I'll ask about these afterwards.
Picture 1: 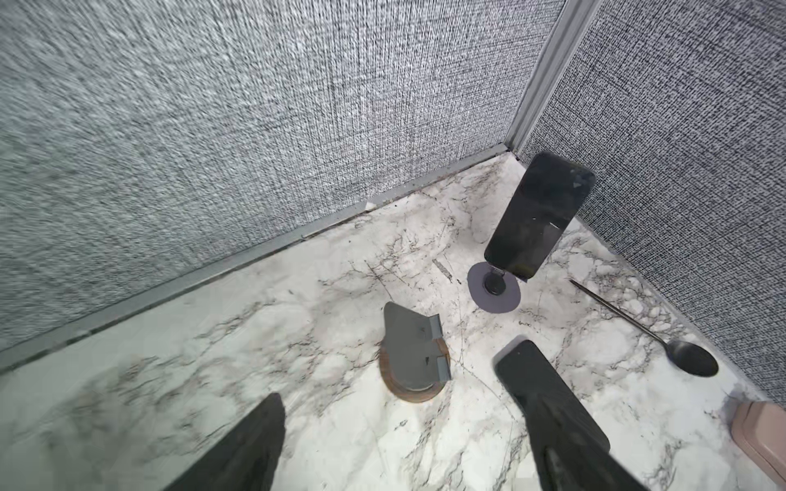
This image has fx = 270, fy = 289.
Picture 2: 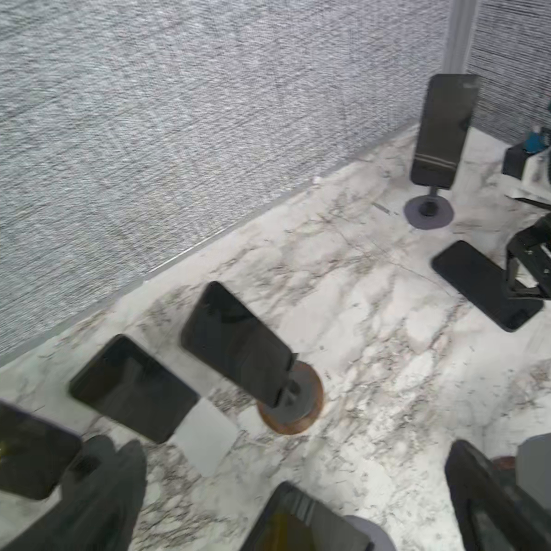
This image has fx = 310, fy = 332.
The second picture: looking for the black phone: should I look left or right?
Left
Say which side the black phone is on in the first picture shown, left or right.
Right
